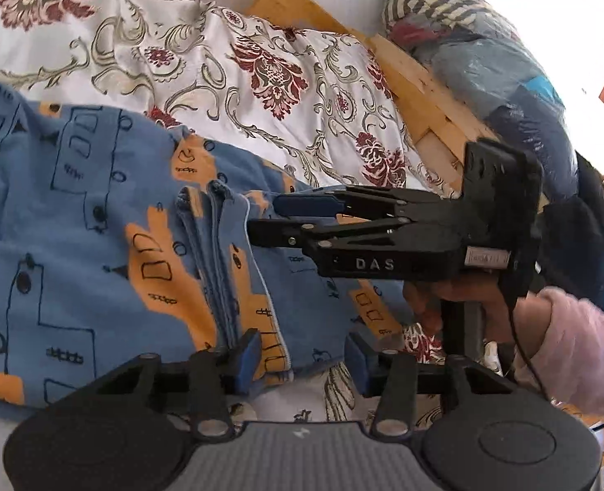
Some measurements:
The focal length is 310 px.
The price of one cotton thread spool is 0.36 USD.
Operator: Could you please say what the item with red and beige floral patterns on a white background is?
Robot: It appears to be a floral bedspread or similar bedding fabric.
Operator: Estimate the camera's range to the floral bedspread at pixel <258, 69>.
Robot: roughly 0.381 m
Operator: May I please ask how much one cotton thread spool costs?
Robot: 0.36 USD
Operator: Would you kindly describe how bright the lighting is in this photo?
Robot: Bright, with a washed-out upper right.
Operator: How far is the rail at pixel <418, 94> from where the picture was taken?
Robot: roughly 0.680 m
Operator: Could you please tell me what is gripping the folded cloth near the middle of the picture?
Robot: It is a black hand-held gripper with two jaws.
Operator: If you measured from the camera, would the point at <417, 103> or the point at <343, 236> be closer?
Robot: the point at <343, 236>
